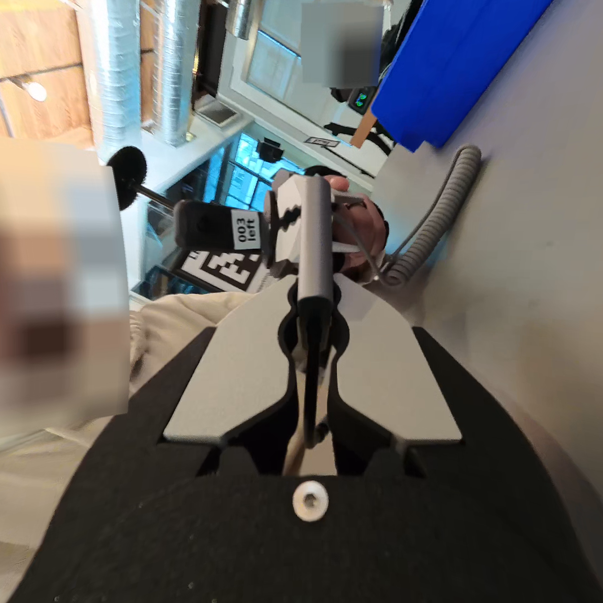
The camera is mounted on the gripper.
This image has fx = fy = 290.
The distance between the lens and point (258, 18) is 4.199 m.
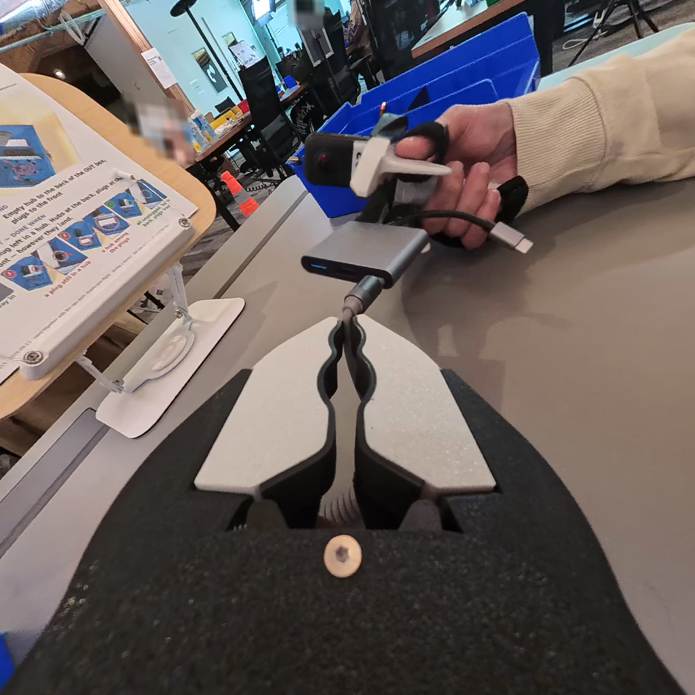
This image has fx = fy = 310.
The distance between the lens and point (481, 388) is 0.205 m.
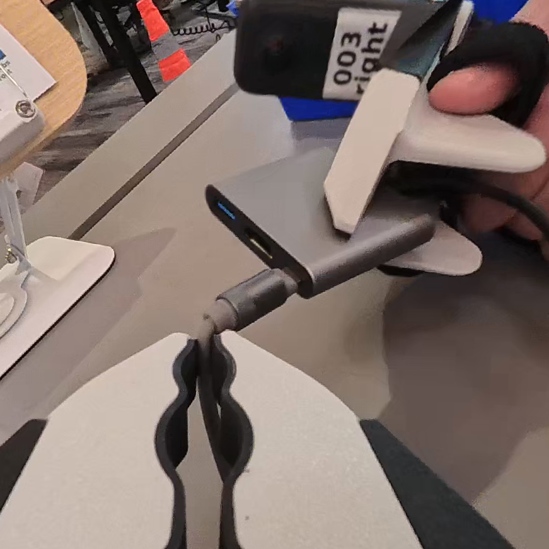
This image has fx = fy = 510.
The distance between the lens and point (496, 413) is 0.203 m.
